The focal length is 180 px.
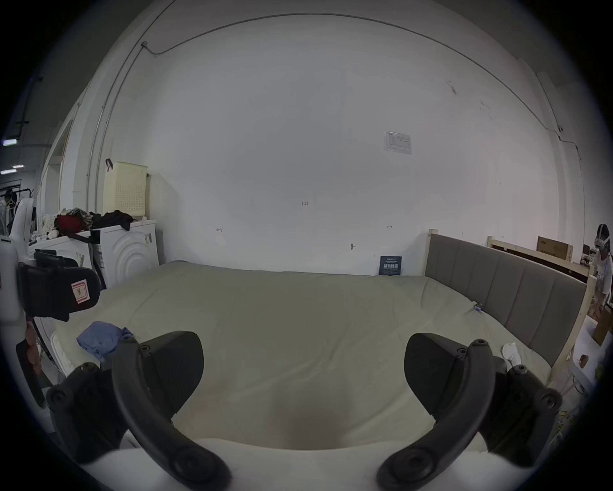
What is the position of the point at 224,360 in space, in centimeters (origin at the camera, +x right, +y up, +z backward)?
(-22.9, -31.8, -40.6)

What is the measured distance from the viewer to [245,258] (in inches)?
50.32

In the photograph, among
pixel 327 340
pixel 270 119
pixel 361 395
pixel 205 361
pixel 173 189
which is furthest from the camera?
pixel 173 189

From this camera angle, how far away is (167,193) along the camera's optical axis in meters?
1.22

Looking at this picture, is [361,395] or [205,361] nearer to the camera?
[361,395]

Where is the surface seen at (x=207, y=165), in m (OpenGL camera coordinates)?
(-0.759, 0.615, -1.169)

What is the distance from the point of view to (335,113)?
106.9 cm

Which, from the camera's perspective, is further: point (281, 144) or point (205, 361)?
point (281, 144)

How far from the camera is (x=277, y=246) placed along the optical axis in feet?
4.12

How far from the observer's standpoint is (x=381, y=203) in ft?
3.86

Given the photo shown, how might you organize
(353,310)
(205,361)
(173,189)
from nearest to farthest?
(205,361)
(353,310)
(173,189)

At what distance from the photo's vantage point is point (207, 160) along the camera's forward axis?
3.811 feet

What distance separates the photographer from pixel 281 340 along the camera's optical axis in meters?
0.52

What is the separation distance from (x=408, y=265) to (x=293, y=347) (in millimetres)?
1118

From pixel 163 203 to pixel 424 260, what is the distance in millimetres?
2206

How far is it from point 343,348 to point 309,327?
153mm

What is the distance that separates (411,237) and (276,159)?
1121mm

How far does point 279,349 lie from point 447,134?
1.86 m

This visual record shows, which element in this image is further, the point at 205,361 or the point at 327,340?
the point at 327,340

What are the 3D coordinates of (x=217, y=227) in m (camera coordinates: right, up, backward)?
(-0.663, 0.137, -1.250)

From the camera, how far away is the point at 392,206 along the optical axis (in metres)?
1.17

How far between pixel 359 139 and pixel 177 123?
1565 millimetres

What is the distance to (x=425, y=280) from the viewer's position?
988 millimetres
